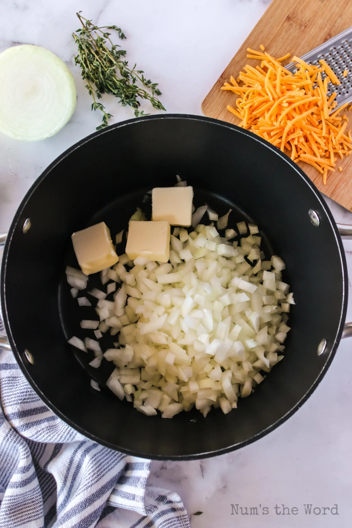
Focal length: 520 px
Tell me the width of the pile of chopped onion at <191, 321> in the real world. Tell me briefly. The pile of chopped onion at <191, 321> has a width of 155 millimetres.
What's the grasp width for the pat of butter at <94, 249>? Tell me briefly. Width-wise, the pat of butter at <94, 249> comes in at 32 millimetres.
